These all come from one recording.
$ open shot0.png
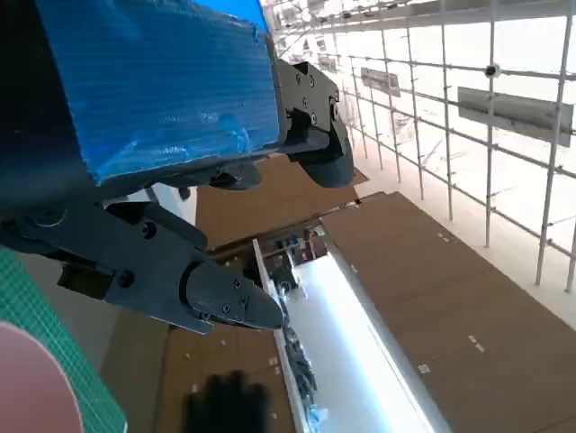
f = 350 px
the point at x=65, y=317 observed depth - 165 centimeters
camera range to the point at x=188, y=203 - 142 centimeters
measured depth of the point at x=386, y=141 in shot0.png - 465 centimeters
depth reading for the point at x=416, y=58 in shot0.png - 358 centimeters
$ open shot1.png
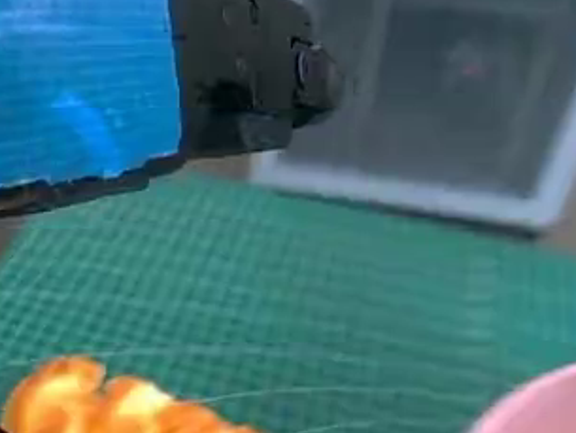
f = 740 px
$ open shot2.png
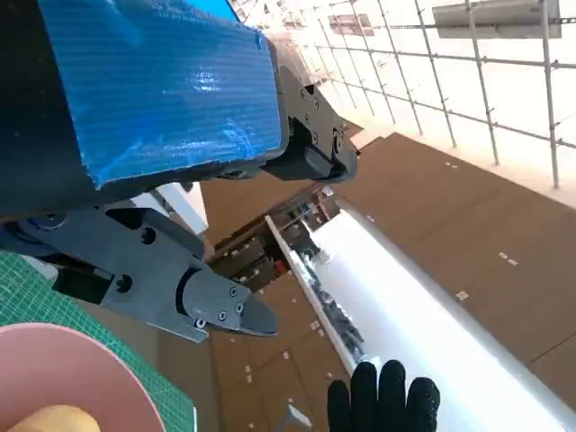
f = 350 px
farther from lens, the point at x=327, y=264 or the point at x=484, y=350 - the point at x=327, y=264
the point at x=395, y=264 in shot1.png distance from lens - 44 centimeters
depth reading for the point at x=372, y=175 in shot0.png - 475 centimeters
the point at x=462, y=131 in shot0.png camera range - 326 centimeters
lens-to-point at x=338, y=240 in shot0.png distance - 331 centimeters
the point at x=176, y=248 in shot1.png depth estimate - 42 centimeters
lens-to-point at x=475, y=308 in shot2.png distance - 184 centimeters
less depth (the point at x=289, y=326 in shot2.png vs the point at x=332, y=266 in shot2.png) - the point at x=289, y=326 in shot2.png
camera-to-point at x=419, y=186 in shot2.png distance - 285 centimeters
